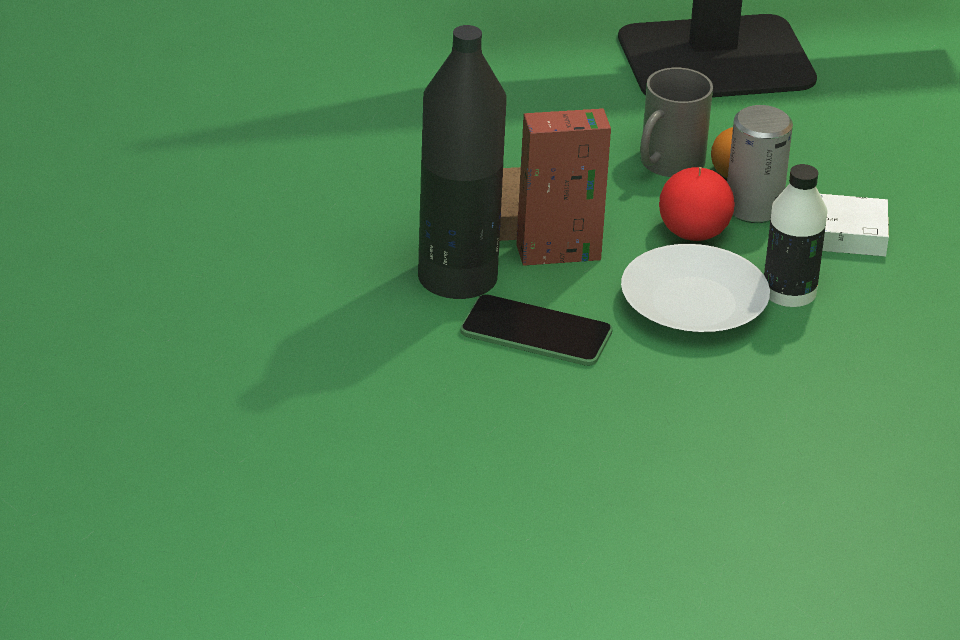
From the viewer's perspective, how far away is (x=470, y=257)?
3124 mm

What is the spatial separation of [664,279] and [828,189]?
279mm

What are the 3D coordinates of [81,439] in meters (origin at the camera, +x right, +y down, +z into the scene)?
(-0.404, 0.121, 2.939)

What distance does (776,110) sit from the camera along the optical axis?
3257mm

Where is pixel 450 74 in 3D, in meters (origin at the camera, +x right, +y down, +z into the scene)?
(-0.031, -0.255, 3.014)

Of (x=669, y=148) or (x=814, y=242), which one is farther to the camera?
(x=669, y=148)

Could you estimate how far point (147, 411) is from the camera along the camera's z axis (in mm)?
2979

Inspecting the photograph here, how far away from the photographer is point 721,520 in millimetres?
2875

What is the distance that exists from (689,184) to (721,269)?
102 mm

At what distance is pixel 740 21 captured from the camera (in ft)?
11.90

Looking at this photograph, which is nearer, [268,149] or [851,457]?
[851,457]

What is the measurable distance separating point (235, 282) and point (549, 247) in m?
0.35

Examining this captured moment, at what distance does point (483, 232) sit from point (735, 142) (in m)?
0.33

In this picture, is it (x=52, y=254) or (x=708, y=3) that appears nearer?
(x=52, y=254)

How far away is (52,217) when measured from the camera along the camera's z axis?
127.96 inches

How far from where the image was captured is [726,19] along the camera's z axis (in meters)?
3.55

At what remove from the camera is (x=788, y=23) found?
3629 mm
